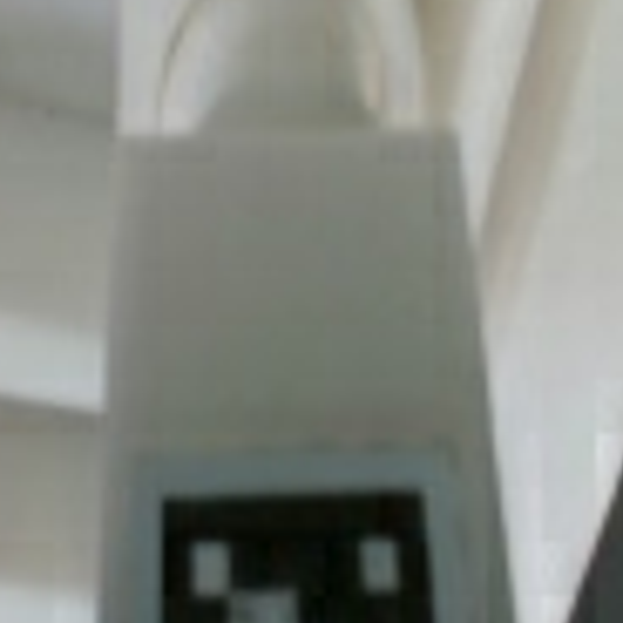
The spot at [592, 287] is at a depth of 5.2 inches.
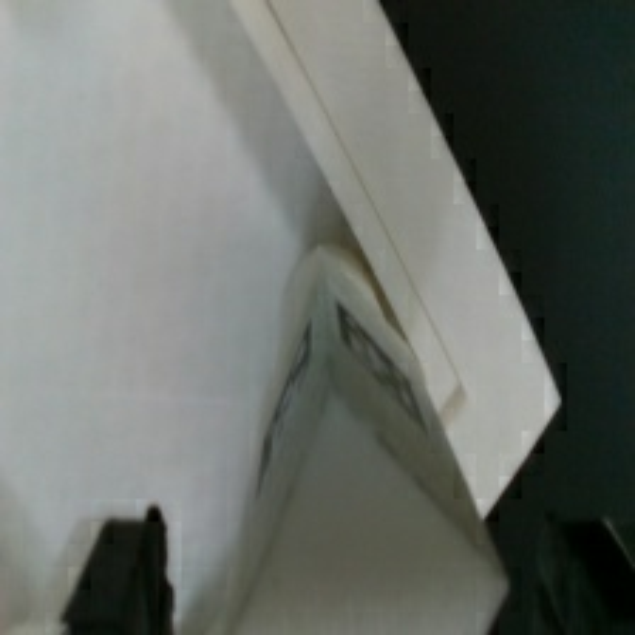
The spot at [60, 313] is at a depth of 5.9 inches.
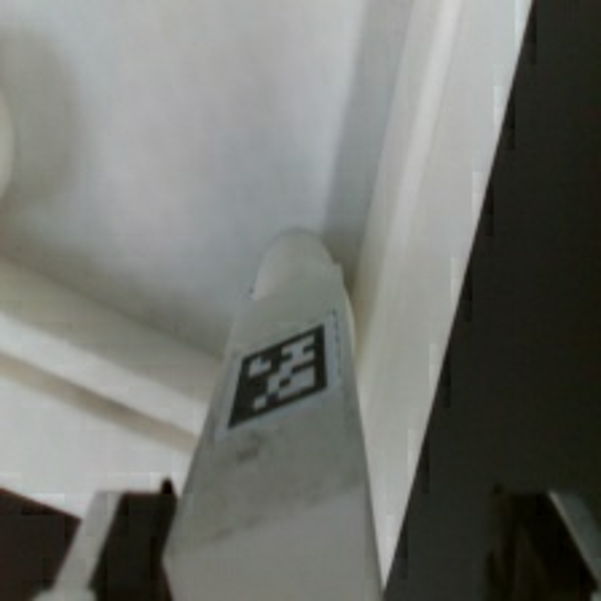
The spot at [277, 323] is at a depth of 4.3 inches.
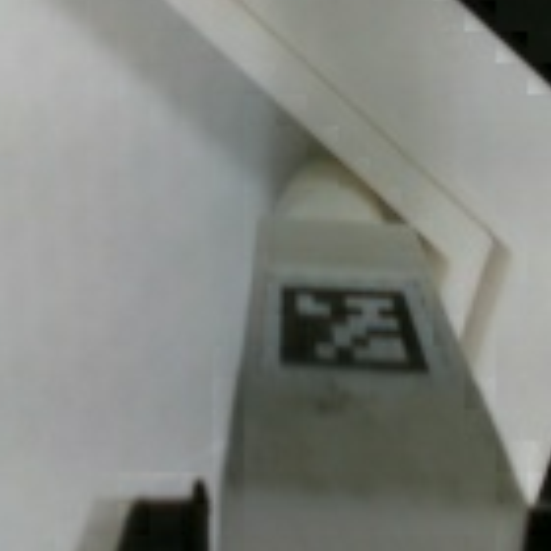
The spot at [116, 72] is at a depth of 6.1 inches.
